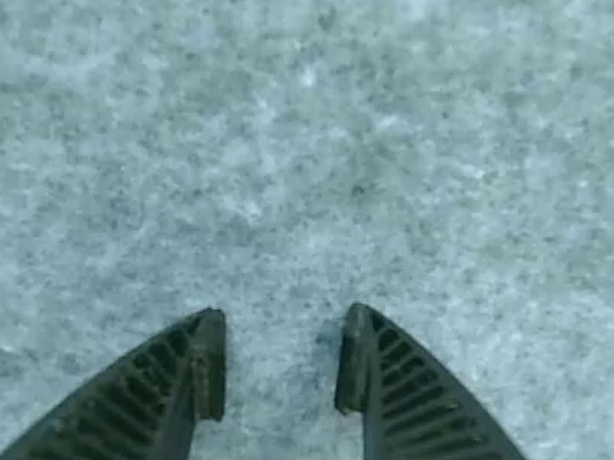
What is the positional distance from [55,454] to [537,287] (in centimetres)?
8.7

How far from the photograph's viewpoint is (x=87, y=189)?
11.4 centimetres

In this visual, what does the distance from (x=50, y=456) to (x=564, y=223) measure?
9.4 cm

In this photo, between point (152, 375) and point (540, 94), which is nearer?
point (152, 375)

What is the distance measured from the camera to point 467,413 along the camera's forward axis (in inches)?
3.80

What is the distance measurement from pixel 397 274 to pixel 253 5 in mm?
53

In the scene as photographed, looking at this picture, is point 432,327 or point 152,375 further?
point 432,327

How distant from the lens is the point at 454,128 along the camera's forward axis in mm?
121

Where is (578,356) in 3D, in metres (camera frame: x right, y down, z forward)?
(0.051, 0.024, 0.133)

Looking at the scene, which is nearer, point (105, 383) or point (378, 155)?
point (105, 383)

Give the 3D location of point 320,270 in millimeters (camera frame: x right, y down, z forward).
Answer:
(2, 7, 122)

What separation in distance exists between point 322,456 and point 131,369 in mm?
45

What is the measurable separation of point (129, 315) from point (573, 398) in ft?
0.28

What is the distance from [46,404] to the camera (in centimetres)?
11.9

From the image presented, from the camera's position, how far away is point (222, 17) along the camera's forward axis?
0.11m

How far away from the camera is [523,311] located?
12.9cm

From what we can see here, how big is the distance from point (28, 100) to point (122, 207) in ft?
0.08

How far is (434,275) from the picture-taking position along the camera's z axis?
0.12 metres

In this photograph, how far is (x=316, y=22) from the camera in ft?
0.38

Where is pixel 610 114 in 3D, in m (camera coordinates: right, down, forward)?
(0.054, -0.021, 0.124)

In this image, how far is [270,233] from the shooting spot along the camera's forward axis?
0.12 metres
